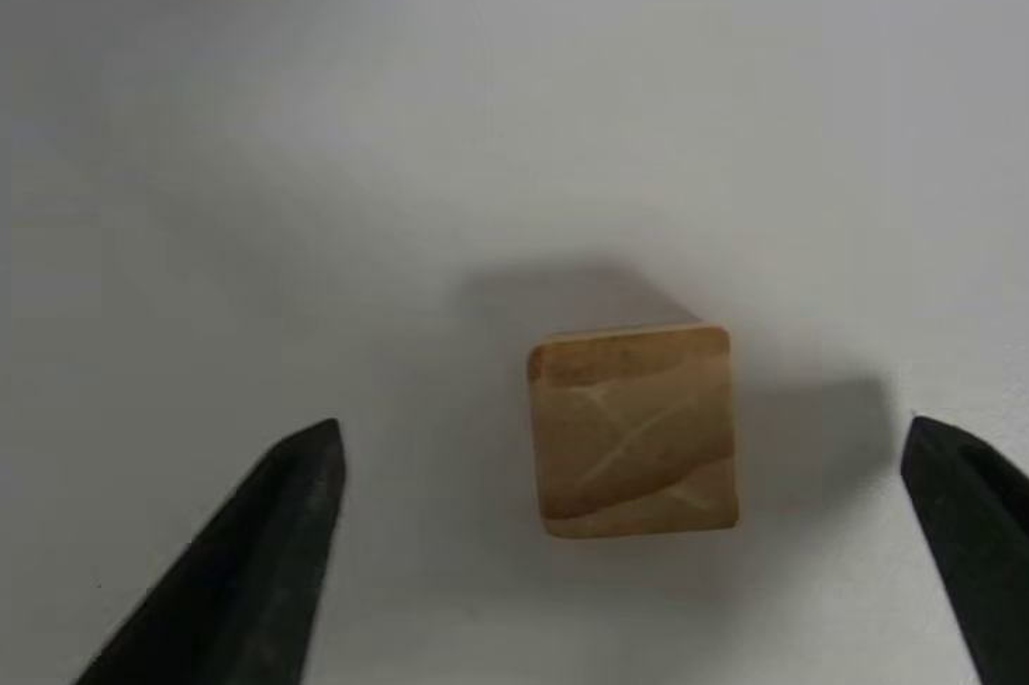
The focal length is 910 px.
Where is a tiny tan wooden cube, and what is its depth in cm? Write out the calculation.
Position in the image: (632, 429)
Edges: (626, 328), (643, 535)
Apparent size = √((643 - 626)² + (535 - 328)²) = 208 px
Physical size ≈ 2.6 cm
Depth = focal length · physical size / apparent size = 910 · 2.6 / 208 = 11.4 cm
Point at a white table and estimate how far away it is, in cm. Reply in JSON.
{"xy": [2, 239], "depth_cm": 14.0}
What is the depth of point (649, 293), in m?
0.14
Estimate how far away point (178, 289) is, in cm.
14.0
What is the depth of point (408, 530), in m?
0.14
